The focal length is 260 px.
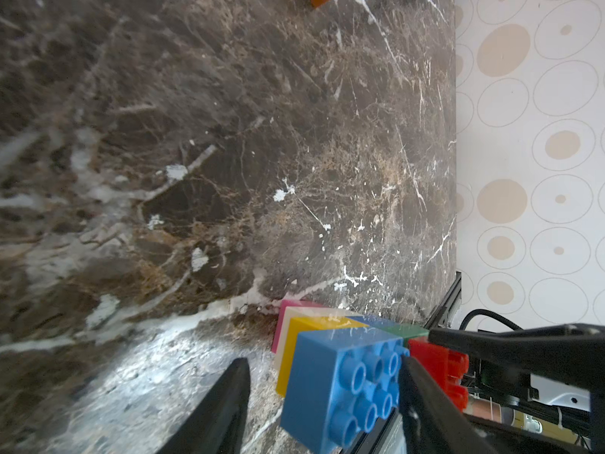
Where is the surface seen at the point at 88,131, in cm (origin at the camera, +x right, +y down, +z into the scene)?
(-7.7, -3.2, 9.9)

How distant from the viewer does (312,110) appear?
19.3cm

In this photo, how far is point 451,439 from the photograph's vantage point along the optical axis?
0.058 meters

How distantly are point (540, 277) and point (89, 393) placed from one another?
0.811m

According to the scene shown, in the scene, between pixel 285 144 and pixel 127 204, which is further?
pixel 285 144

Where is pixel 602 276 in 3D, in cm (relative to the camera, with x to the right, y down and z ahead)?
(66.1, 10.2, 50.8)

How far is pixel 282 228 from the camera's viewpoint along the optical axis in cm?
17.1

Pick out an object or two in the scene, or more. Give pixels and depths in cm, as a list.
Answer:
- end blue brick (341,386): 8.9 cm

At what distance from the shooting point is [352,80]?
0.772ft

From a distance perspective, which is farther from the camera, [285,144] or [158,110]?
[285,144]

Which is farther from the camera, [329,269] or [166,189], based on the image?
[329,269]

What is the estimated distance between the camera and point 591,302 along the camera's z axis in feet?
1.715

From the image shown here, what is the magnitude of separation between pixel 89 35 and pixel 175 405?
0.145 metres

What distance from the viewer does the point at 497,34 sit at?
579 millimetres

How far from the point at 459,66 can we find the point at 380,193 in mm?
591

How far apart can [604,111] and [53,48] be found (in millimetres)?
834

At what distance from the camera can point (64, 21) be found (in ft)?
0.308

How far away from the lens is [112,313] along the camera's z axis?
105mm
